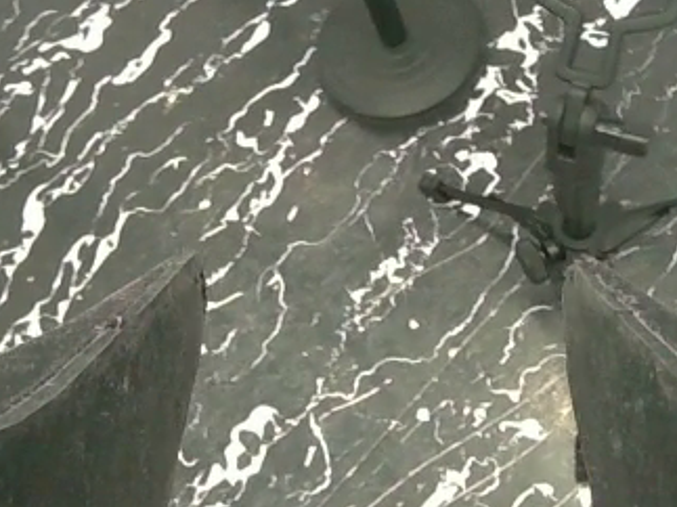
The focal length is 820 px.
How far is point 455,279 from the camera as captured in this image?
0.462m

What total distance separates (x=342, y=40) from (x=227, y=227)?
13.8 centimetres

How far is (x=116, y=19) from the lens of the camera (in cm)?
58.8

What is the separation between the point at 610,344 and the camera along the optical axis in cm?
11.6

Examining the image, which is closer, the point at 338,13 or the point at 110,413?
the point at 110,413

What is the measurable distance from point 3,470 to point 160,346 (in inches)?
1.91

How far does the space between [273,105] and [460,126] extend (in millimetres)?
124

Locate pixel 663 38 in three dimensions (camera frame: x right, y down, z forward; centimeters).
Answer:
(19.4, -12.8, 47.0)

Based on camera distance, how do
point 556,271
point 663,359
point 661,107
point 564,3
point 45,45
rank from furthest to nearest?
point 45,45
point 661,107
point 556,271
point 564,3
point 663,359

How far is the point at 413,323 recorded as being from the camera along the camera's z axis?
0.462 metres

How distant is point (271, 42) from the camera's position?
1.791 ft

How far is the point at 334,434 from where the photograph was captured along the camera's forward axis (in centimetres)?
45.6

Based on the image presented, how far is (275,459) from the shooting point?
46.2 cm

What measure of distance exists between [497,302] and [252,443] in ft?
0.509

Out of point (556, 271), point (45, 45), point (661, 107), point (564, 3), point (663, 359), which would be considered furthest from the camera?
point (45, 45)

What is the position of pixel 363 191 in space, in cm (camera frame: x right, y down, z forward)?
(1.6, -3.8, 49.4)

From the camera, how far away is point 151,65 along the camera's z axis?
1.859 ft

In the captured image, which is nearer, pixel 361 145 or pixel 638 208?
pixel 638 208

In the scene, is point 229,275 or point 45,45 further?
point 45,45

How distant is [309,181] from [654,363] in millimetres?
417

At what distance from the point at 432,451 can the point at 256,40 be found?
11.41 inches

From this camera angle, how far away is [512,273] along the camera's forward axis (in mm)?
454

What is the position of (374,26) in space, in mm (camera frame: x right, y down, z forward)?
(23, -143, 507)
